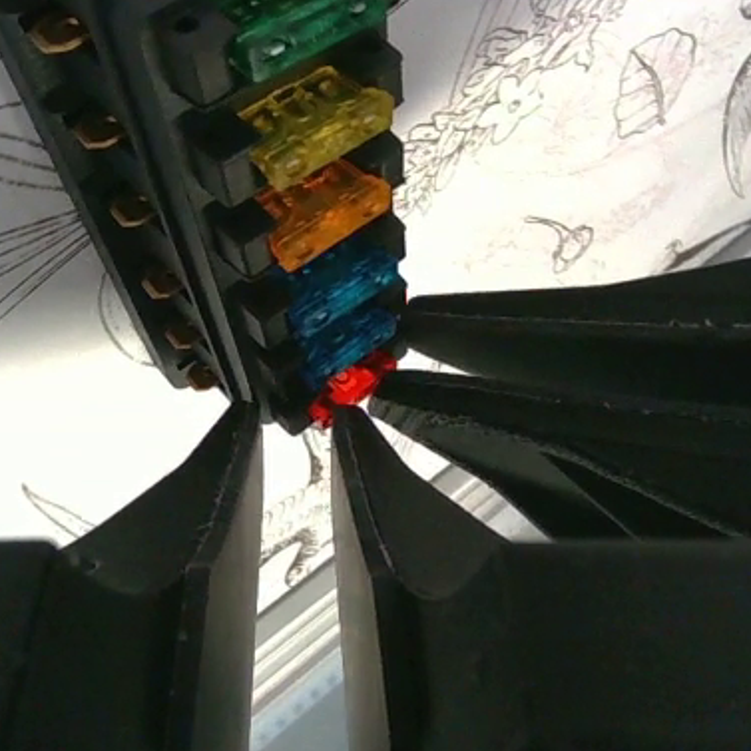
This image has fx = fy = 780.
Operator: Side of the small blue plastic fuse near (341,279) with respect to the end effector: left or right? Tell me briefly.
Robot: Right!
Operator: What distance separates the small blue plastic fuse near (341,279) from the camera? Tell me briefly.
Robot: Looks like 124 mm.
